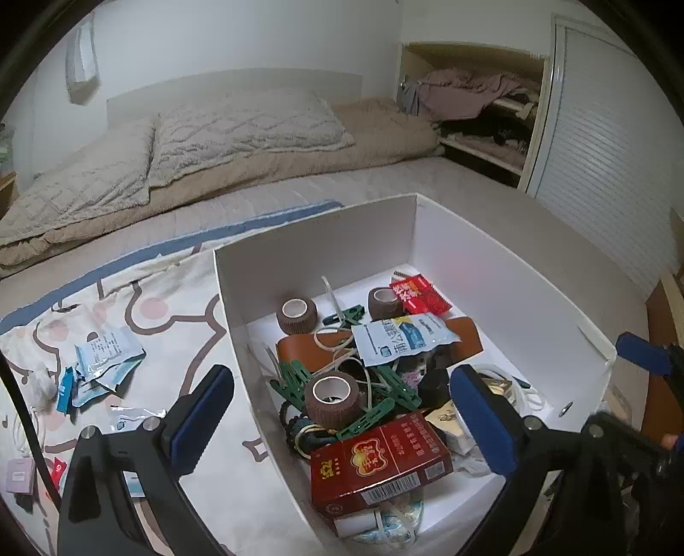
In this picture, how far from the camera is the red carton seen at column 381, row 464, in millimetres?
135

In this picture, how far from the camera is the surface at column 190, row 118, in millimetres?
578

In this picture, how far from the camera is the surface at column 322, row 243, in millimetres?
297

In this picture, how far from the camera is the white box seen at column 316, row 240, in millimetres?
291

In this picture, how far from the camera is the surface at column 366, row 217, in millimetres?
303

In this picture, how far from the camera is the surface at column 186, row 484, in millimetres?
159

